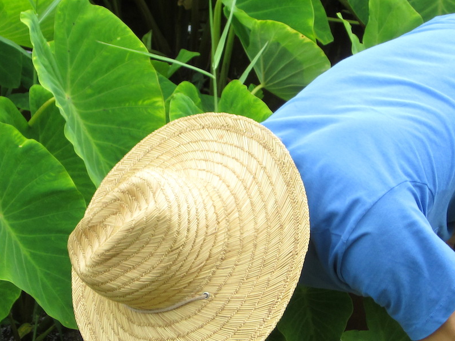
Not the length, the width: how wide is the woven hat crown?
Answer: 0.18 meters
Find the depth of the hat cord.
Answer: 1.39 meters
